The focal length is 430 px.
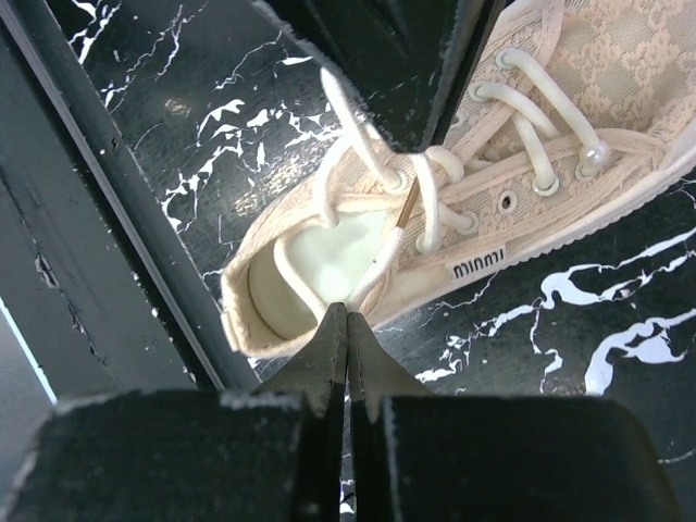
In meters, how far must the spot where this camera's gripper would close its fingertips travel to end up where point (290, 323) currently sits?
0.040

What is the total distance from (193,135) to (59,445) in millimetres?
256

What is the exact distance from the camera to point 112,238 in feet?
0.937

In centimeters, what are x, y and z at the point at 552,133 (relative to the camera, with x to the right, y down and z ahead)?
(7.1, -4.7, 15.0)

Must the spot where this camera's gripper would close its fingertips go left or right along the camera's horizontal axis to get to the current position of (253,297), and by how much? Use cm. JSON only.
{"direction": "left", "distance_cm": 3.9}

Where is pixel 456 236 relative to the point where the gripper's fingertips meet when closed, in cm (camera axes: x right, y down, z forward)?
(4.0, -3.0, 0.6)

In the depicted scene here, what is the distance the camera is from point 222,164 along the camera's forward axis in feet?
0.836

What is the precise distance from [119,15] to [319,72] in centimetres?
14.1

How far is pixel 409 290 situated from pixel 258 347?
0.062 meters

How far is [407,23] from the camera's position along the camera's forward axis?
0.276 feet

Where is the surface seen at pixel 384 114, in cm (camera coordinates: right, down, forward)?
(0.9, -4.0, 11.3)

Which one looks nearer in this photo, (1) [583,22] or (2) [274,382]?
(2) [274,382]

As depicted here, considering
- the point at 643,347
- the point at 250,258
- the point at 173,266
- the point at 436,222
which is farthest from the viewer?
the point at 173,266

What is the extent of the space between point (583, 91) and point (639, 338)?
118mm

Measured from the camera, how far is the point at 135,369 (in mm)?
292

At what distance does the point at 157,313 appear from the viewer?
283mm

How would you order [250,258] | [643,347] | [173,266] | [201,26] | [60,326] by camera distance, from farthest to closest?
[60,326]
[173,266]
[201,26]
[643,347]
[250,258]

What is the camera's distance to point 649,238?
0.636 feet

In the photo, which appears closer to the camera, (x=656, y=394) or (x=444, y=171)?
(x=444, y=171)

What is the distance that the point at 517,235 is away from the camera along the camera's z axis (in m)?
0.159

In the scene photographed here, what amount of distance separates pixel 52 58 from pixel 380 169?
275 mm

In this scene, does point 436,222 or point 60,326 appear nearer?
point 436,222

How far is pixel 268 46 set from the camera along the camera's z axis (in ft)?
0.776

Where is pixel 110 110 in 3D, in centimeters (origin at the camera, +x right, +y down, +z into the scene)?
(-15.7, -10.1, 27.4)

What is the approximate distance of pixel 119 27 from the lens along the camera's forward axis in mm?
264

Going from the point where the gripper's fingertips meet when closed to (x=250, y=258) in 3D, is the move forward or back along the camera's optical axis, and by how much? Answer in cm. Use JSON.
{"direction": "forward", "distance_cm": 2.0}

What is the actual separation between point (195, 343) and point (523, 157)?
231 mm
